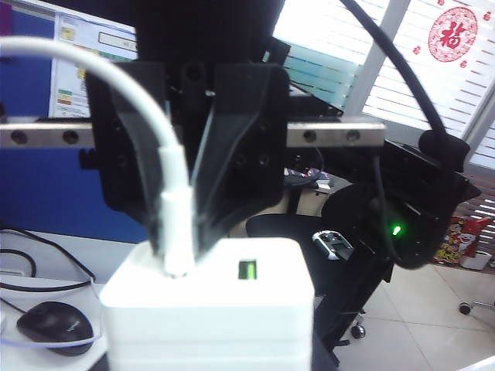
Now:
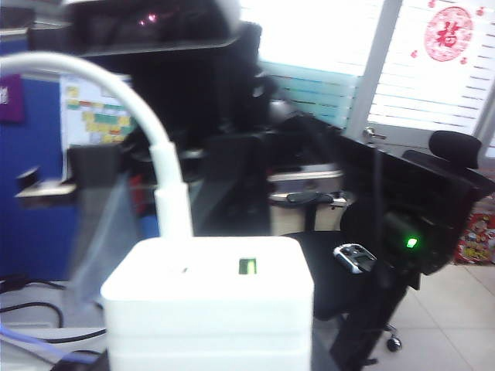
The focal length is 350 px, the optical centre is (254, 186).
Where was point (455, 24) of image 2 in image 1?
[461, 25]
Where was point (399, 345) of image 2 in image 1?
[362, 333]
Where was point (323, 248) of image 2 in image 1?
[303, 232]
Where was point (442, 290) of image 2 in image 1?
[409, 285]
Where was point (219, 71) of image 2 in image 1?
moved
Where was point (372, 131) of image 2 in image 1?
hidden
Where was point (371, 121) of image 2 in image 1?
[365, 113]
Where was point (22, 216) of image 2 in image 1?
[2, 160]
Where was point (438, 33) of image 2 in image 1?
[442, 32]
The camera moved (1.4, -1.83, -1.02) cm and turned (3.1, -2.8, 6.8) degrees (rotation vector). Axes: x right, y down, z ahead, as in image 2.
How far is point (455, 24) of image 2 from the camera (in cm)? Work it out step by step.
In image 1: (461, 25)
Lens distortion: small
Corrected for the turn = (461, 25) rotated by (-3.1, 2.8, -6.8) degrees = (459, 19)
Disparity in y = 19 − 24 = -5 px, too small to triangulate
Depth by eye ≈ 179.4 cm
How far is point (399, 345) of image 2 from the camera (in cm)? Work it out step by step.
In image 1: (362, 333)
Lens distortion: small
Corrected for the turn = (362, 333) rotated by (-3.1, 2.8, -6.8) degrees = (403, 343)
Disparity in x = 403 − 399 = 4 px, too small to triangulate
Depth by eye ≈ 157.5 cm
